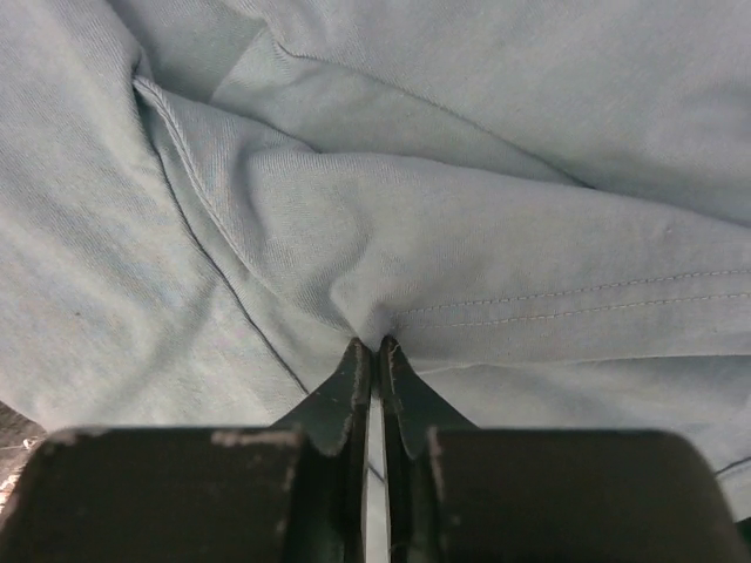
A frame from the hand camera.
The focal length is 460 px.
How far does the TCP still need to travel forward to reach the level of the cloth at x=247, y=184 (cm)? No need to be exact.
Answer:
2 cm
State whether the cloth at x=247, y=184 appears left or right of the gripper.
Answer:
left
